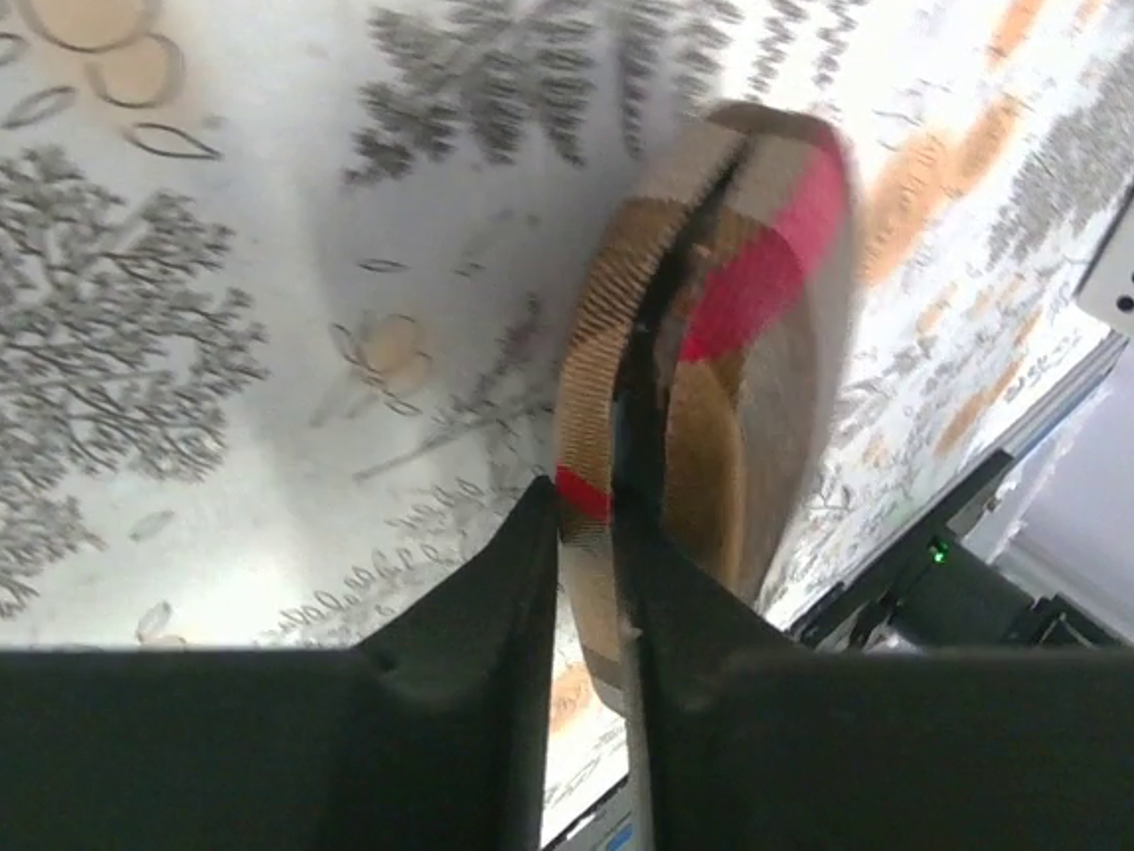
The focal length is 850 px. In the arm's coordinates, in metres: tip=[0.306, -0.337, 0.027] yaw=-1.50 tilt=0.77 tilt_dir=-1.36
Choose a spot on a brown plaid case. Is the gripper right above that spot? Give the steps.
Brown plaid case: at (728, 378)
Where the gripper would land: (512, 429)
Offset right in the image ≈ 0.012 m
Offset up in the image ≈ 0.032 m
Image right, in the arm's axes = (cos(yaw), sin(yaw)) = (cos(-1.50), sin(-1.50)) = (0.071, -0.997)
Image up, in the arm's axes = (-sin(yaw), cos(yaw)) = (0.997, 0.071)
Move = offset right × image right + offset up × image up = 0.012 × (0.071, -0.997) + 0.032 × (0.997, 0.071) = (0.033, -0.010) m
Target = tip + move = (0.306, -0.337) + (0.033, -0.010) = (0.339, -0.347) m
Distance to move = √(0.033² + (-0.010)²) = 0.034 m
Lined up (within 0.02 m)? 0.034 ≥ 0.02, so no
